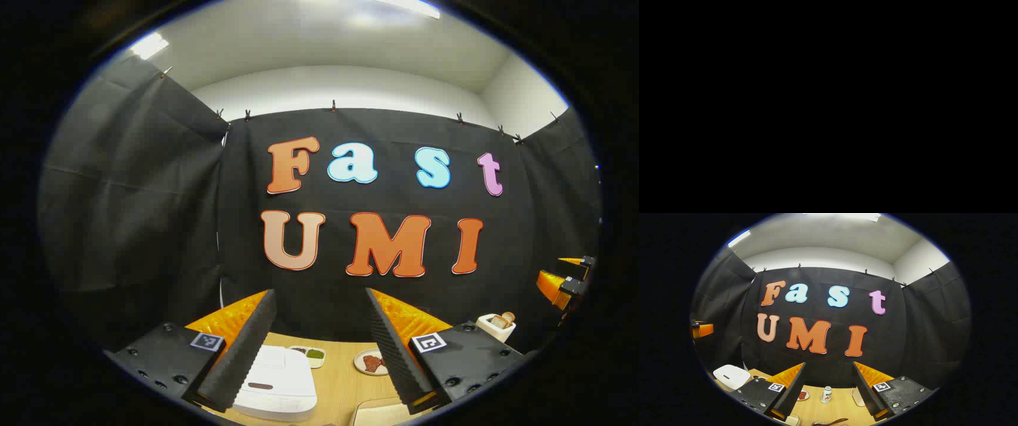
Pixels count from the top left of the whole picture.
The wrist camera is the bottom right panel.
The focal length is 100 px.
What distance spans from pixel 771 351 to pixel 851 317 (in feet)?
2.711

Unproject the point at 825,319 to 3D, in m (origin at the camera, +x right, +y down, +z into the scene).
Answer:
(-0.028, -0.021, 0.794)

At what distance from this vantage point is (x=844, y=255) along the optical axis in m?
1.515

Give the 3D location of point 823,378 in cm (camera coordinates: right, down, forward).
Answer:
(-5.7, 57.9, 71.3)

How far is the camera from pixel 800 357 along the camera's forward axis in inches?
29.48

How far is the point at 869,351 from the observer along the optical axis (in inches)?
29.45

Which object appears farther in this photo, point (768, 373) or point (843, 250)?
point (843, 250)

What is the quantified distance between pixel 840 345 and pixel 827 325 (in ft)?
0.683

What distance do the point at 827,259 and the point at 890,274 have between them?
1.482 meters

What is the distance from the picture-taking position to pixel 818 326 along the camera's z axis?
2.565 feet

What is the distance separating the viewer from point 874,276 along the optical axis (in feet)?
2.959

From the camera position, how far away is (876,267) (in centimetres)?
161.0

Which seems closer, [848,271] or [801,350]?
[801,350]

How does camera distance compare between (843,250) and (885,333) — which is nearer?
(885,333)

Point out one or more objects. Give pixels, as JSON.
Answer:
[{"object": "brown wooden spoon", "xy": [833, 423]}, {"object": "small white-capped bottle", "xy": [826, 394]}]

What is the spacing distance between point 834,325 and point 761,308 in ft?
2.506

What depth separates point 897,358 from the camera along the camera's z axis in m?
0.728

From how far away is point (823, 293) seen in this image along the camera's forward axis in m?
0.832
